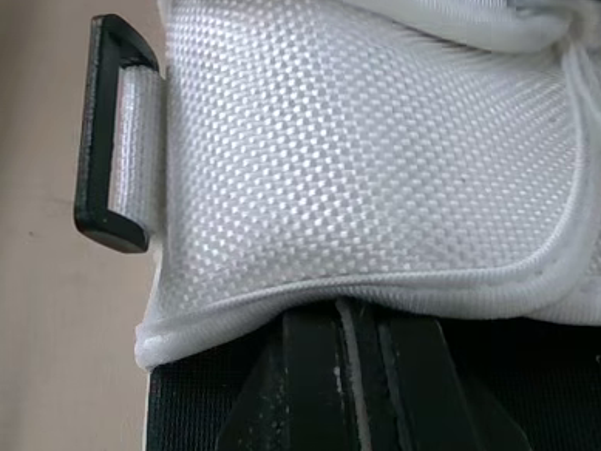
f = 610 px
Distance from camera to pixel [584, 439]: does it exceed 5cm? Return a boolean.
true
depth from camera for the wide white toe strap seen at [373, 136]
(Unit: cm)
7.7cm
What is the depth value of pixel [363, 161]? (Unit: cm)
7.5cm
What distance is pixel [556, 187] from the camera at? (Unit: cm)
8.2cm
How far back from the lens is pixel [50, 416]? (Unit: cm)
11.4cm
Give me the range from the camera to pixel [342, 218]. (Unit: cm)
7.3cm
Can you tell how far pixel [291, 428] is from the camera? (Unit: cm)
6.0cm
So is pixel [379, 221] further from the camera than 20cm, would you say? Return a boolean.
false
